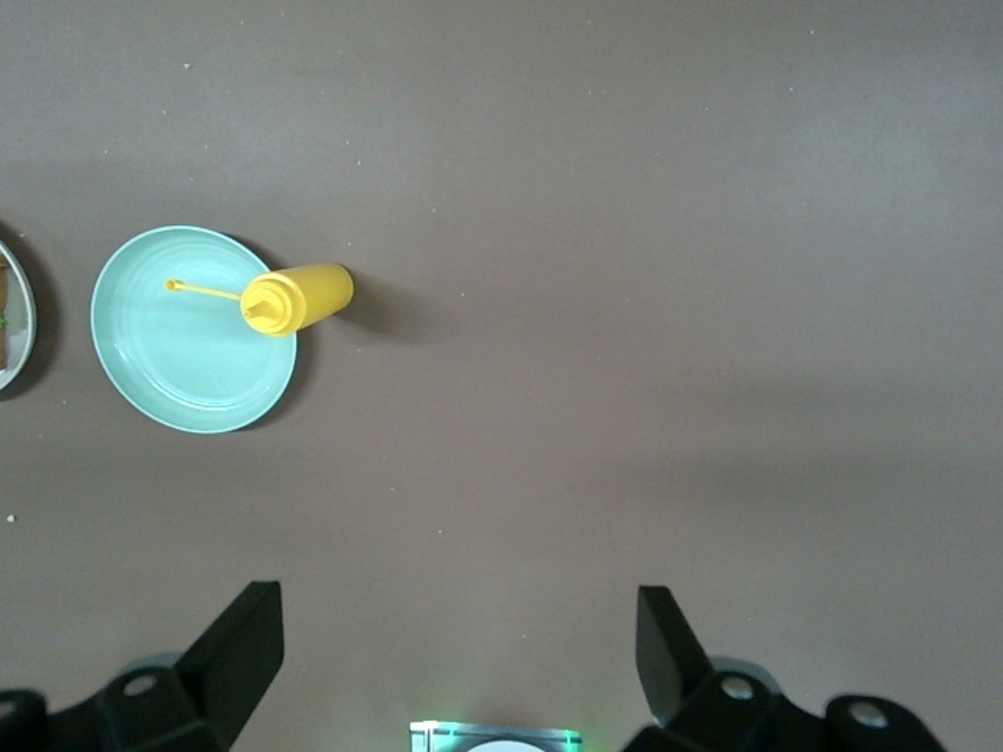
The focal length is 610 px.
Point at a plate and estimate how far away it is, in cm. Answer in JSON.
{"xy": [182, 356], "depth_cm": 59.1}
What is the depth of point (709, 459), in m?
0.593
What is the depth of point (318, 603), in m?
0.655
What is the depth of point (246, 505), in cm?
63.2
